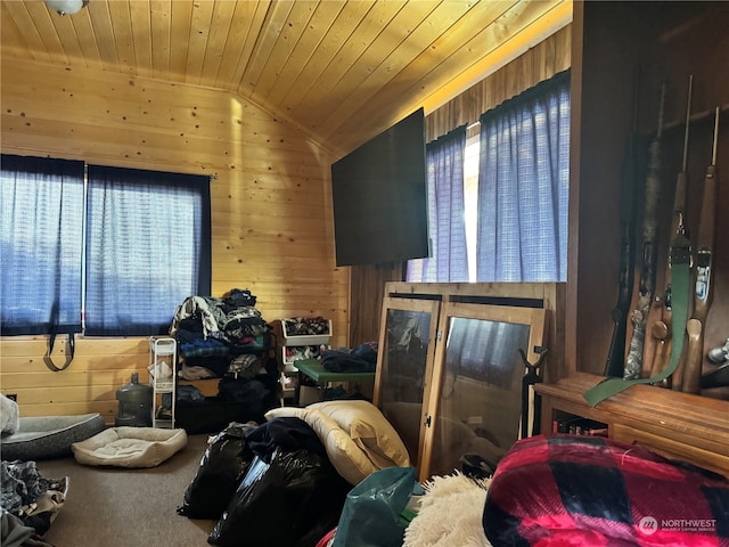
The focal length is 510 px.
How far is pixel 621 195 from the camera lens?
1.39 metres

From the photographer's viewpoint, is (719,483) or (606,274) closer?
(719,483)

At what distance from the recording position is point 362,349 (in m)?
3.04

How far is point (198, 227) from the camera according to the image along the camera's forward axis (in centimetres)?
408

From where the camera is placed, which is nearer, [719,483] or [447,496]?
[719,483]

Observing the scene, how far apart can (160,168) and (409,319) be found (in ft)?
8.64

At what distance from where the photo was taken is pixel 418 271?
10.7ft

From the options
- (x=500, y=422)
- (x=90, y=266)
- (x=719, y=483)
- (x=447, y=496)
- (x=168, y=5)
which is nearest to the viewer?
(x=719, y=483)

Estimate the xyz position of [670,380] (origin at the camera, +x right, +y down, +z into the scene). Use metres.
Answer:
(0.72, 0.25, 1.20)

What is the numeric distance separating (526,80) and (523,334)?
1.28 meters

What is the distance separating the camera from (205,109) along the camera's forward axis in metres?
4.16

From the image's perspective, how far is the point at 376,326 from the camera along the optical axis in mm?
3869

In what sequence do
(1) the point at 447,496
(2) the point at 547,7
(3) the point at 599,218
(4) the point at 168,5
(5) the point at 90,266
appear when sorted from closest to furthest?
1. (1) the point at 447,496
2. (3) the point at 599,218
3. (2) the point at 547,7
4. (4) the point at 168,5
5. (5) the point at 90,266

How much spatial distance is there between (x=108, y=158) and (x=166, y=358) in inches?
62.5

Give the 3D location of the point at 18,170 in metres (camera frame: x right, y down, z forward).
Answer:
(-2.48, -0.74, 3.64)

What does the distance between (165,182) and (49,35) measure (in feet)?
3.90

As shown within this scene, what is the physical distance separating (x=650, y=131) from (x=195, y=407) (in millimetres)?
3360

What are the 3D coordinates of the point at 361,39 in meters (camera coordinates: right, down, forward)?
(-0.02, -1.27, 2.75)

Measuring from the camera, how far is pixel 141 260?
12.8 ft

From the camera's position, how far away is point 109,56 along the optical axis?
143 inches

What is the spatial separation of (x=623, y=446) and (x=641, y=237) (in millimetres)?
647

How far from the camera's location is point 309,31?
2.83 metres

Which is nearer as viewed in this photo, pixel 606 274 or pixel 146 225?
pixel 606 274
